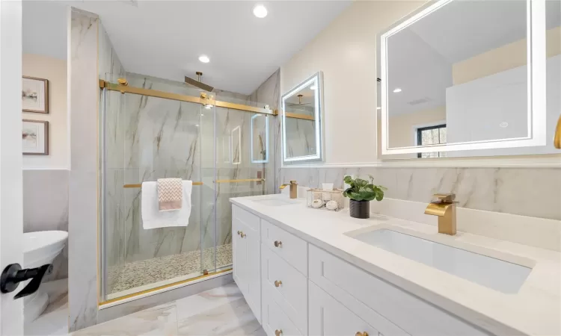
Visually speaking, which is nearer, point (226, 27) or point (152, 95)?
point (226, 27)

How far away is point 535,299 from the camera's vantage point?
0.42 meters

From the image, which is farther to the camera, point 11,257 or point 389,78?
point 389,78

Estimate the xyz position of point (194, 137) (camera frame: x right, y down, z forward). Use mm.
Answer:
(-940, -338, 2197)

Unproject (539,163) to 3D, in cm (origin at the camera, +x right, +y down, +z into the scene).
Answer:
(92, -2, 72)

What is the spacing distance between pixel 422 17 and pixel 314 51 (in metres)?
0.90

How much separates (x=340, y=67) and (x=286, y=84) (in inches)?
31.0

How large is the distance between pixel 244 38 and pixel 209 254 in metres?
2.13

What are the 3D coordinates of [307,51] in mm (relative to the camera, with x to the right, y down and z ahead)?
(253, -1076, 1868)

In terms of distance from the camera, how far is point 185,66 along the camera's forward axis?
2.25m

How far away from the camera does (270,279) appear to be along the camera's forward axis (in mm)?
1177

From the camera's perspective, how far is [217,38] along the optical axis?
5.88ft

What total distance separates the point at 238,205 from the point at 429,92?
1451mm

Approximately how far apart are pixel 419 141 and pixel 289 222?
0.81 meters

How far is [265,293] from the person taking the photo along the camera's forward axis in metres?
1.24

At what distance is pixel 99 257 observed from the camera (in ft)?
5.14

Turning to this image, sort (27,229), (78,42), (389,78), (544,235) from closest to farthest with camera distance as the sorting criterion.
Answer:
(544,235) → (389,78) → (78,42) → (27,229)

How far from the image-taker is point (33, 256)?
4.68ft

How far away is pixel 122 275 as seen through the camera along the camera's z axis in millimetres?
1936

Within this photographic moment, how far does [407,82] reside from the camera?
3.70ft

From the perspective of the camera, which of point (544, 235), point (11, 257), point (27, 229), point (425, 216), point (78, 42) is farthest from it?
point (27, 229)

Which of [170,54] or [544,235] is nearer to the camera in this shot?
[544,235]

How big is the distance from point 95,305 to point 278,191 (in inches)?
69.2
